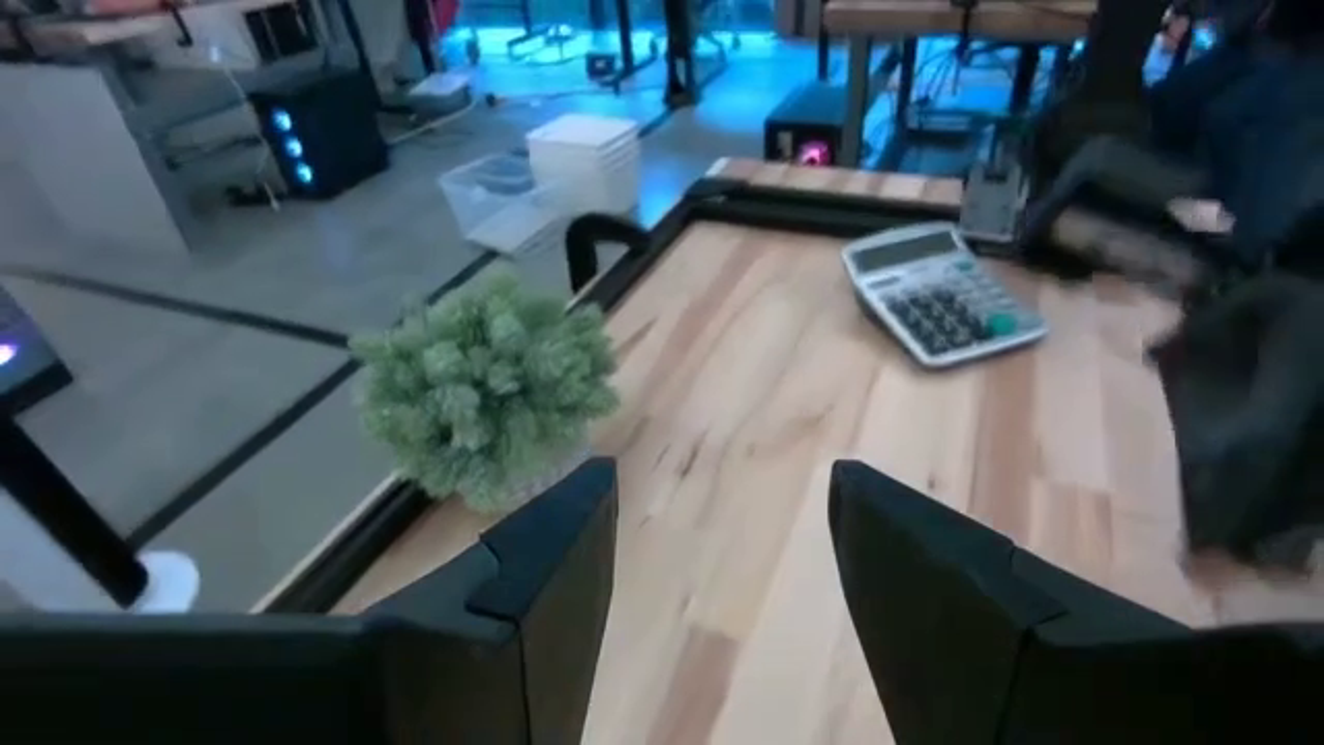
From the image, the width of the green plant is estimated at 138 mm.
Comparing how far the green plant and the calculator are from the camera, the nearer is the green plant.
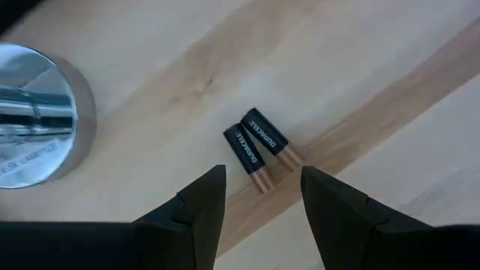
From the image, the width of the stray dark battery at 242,145 is estimated at 13 mm.
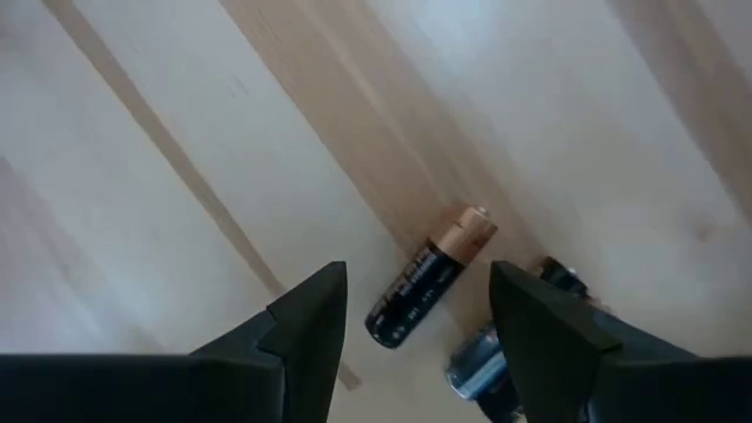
From the image, the width of the battery at 452,246 is estimated at 13 mm.
